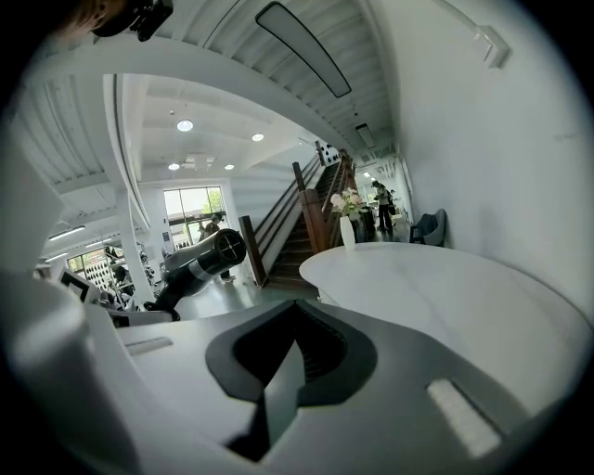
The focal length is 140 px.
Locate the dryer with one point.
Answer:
(200, 258)

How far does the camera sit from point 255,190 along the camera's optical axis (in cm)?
265.1

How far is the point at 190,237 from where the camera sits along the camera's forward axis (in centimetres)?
575.1

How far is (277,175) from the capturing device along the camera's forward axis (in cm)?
320.4

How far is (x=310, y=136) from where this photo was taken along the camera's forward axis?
549.0 cm

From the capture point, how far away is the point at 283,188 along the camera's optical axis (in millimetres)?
3261

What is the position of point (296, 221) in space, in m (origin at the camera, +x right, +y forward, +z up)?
(-0.024, 3.313, 0.264)

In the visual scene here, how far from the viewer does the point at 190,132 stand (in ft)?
12.473

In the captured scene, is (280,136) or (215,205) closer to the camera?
(280,136)

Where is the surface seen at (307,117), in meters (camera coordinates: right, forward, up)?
(0.150, 1.730, 1.698)

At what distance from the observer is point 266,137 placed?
5.647m

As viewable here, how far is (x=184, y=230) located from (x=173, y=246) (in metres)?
0.939

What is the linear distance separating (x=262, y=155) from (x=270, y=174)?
3865 millimetres

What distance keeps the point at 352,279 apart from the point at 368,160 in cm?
445.8

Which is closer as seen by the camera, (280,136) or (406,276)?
(406,276)

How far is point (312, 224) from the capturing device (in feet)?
4.768

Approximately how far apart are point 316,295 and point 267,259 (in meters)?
1.159

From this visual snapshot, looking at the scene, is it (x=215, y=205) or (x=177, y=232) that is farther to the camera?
(x=215, y=205)
